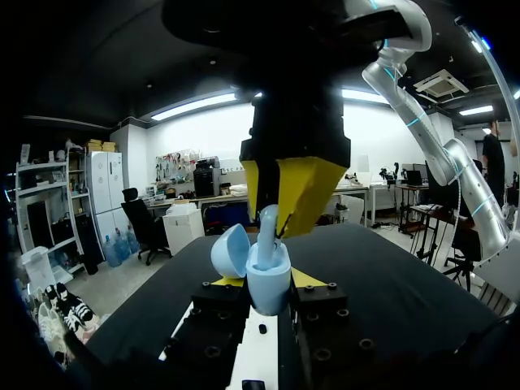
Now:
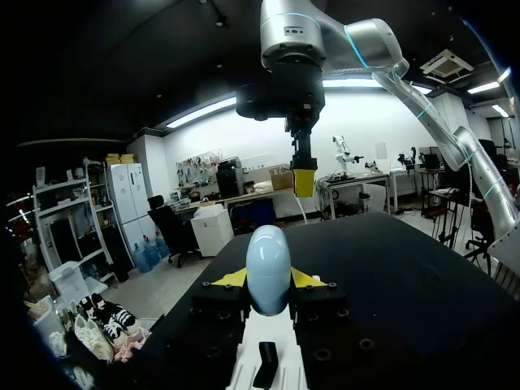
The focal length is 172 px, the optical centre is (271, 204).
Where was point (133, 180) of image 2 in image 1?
[112, 170]
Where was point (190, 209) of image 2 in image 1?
[164, 205]
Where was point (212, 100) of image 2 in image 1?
[200, 96]
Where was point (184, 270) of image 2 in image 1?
[152, 268]
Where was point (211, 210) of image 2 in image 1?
[184, 208]
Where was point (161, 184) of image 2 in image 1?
[138, 177]
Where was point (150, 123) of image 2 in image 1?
[136, 113]
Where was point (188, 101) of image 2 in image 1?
[176, 94]
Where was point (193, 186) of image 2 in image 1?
[170, 182]
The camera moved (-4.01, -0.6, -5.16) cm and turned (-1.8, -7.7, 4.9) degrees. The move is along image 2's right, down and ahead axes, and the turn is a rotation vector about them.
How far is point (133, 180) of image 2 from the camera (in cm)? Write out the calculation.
In image 1: (112, 170)
Lens distortion: too large to triangulate
Depth by eye ≈ 250.0 cm
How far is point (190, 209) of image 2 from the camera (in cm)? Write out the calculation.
In image 1: (164, 205)
Lens distortion: too large to triangulate
Depth by eye ≈ 282.4 cm
